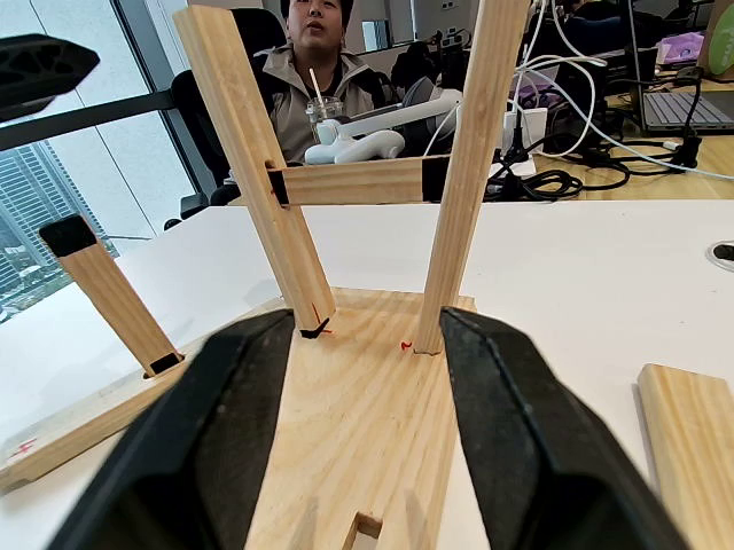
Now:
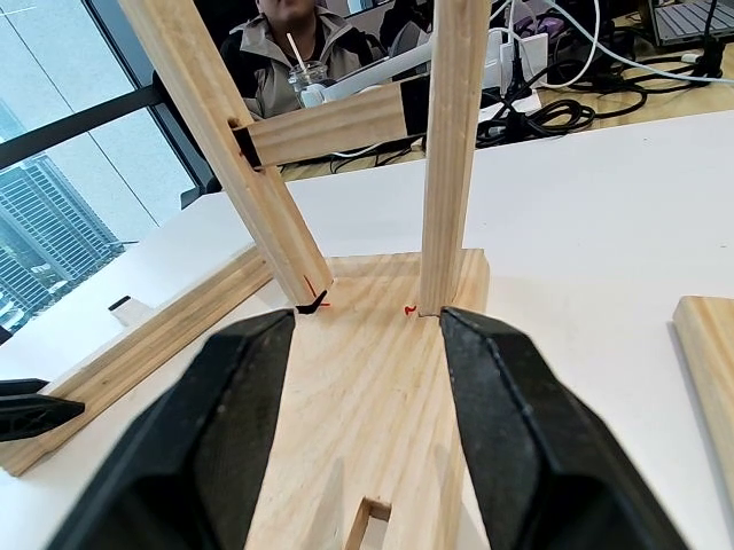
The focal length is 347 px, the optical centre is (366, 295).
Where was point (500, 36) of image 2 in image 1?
[505, 104]
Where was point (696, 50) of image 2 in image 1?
[677, 139]
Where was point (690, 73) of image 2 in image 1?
[669, 160]
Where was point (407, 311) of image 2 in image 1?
[403, 346]
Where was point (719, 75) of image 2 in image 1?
[694, 165]
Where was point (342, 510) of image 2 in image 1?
[337, 523]
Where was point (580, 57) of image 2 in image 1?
[574, 132]
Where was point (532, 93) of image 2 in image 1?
[529, 158]
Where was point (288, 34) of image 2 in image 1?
[310, 69]
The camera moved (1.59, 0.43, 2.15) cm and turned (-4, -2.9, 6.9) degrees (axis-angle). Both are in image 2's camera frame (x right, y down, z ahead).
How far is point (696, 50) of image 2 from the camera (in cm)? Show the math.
Same point in image 1: (677, 139)
Lens distortion: too large to triangulate
Estimated depth ≈ 49.3 cm
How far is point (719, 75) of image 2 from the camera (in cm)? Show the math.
Same point in image 1: (694, 165)
Lens distortion: too large to triangulate
Estimated depth ≈ 39.7 cm
